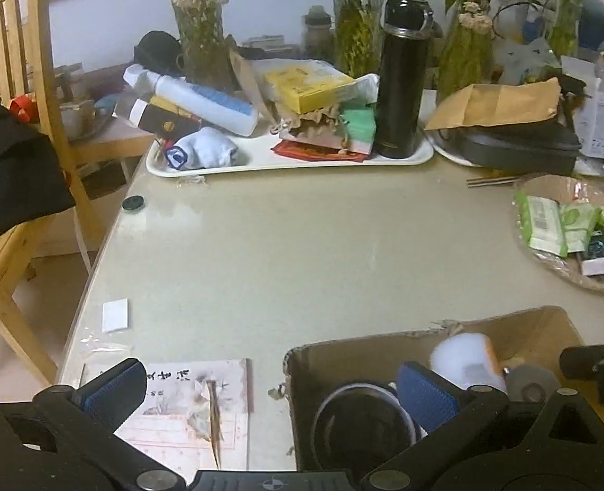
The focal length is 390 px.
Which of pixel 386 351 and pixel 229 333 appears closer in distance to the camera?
pixel 386 351

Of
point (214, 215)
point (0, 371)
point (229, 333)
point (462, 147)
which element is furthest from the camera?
point (0, 371)

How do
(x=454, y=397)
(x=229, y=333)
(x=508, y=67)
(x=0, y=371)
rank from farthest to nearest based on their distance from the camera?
(x=0, y=371)
(x=508, y=67)
(x=229, y=333)
(x=454, y=397)

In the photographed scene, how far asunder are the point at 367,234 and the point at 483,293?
0.486ft

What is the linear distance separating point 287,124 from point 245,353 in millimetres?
313

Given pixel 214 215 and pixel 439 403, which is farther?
pixel 214 215

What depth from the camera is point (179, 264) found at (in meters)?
0.414

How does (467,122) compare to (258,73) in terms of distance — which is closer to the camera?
(467,122)

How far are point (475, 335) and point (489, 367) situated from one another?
28 millimetres

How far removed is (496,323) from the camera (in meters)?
0.273

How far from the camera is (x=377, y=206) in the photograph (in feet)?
1.604

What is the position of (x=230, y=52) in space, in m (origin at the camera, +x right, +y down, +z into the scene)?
(-0.112, -0.323, 0.590)

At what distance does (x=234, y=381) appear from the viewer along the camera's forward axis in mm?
312

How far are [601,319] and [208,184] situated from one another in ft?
1.744

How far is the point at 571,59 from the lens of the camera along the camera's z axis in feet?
1.826

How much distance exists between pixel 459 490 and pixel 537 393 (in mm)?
261

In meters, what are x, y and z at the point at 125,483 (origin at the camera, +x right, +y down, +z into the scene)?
(-0.030, 0.041, 0.053)

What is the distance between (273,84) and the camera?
21.14 inches

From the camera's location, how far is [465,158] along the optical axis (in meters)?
0.550

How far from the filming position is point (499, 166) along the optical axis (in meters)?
0.514

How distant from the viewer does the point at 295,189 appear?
1.683 feet

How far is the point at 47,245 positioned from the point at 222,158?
83.7 cm

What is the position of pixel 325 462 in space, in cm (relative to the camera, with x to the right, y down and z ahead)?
(1.7, 14.1, 22.9)
